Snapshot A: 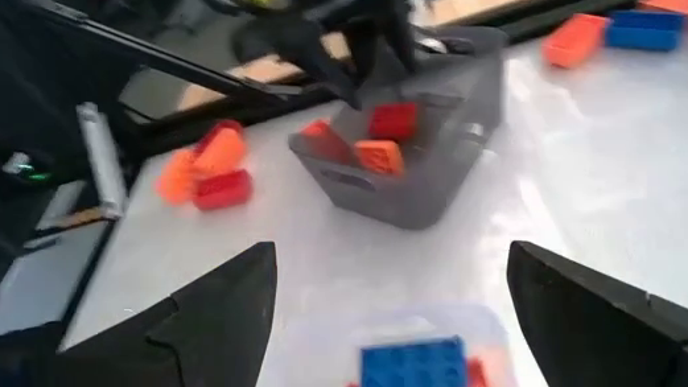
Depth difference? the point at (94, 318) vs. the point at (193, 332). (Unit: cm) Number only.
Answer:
38.5
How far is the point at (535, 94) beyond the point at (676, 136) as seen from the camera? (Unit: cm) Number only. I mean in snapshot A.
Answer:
9.1
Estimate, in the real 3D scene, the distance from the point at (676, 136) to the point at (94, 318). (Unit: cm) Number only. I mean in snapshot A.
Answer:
57.4
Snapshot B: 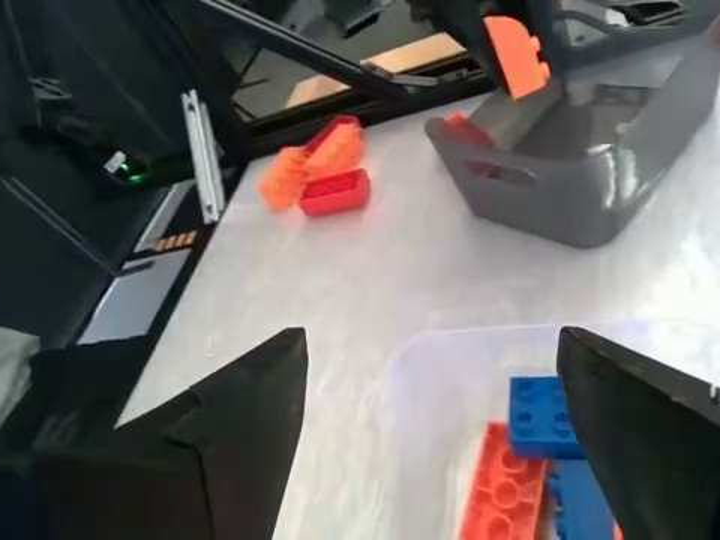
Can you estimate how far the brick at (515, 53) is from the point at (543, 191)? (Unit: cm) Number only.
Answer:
8.2
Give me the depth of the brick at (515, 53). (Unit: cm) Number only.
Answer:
27.3
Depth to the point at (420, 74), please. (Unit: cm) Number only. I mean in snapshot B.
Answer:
54.9
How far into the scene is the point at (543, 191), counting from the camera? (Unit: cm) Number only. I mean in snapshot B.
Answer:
29.5
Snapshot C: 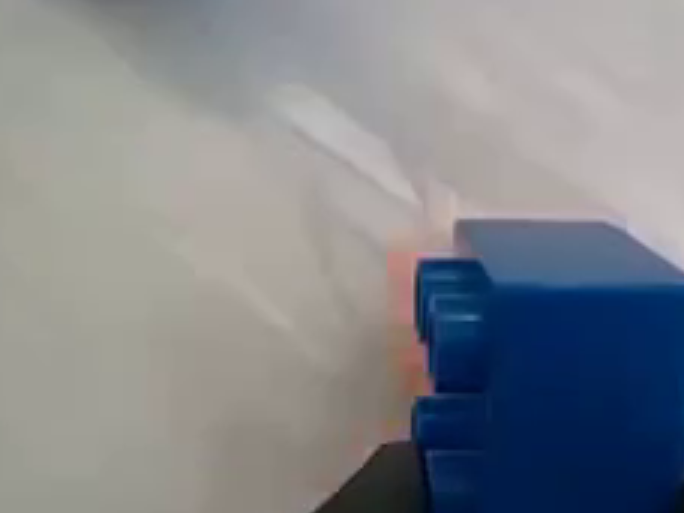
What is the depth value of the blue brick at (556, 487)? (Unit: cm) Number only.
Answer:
8.7
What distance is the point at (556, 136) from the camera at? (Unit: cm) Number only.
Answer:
21.5
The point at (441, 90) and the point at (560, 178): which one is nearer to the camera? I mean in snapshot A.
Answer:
point at (560, 178)
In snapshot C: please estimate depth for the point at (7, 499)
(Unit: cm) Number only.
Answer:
21.5
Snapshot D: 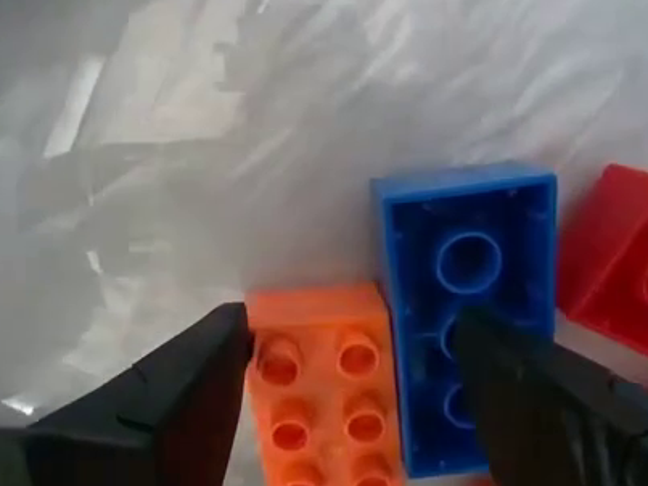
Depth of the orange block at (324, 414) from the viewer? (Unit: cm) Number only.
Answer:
11.1
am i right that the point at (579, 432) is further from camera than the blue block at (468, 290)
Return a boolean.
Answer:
False
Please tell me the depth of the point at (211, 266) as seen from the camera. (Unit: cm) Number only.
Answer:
11.6
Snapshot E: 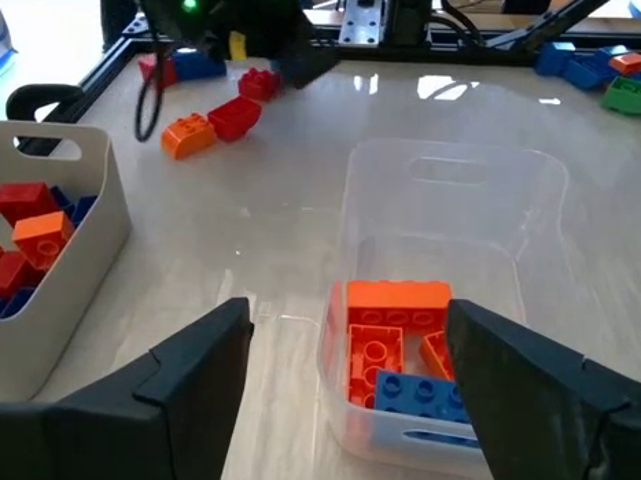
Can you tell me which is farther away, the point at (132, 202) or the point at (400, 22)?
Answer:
point at (400, 22)
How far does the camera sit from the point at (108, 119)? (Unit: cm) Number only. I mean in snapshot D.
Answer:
10.5
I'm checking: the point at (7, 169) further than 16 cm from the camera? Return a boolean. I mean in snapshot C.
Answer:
True
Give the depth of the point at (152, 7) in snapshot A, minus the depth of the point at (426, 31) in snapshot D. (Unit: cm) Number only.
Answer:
354.6
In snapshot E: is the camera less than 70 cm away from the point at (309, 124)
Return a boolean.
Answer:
True
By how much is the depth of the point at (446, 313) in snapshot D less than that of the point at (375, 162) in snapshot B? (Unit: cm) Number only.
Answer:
39.4
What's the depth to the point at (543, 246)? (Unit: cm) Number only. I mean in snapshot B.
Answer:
33.5
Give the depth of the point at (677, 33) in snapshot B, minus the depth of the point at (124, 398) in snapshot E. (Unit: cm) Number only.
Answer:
28.8
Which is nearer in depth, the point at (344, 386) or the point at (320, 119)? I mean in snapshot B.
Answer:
point at (344, 386)
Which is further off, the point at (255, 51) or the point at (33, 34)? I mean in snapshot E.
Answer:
point at (33, 34)
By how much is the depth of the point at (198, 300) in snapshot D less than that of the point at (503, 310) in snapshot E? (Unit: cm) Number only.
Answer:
19.5
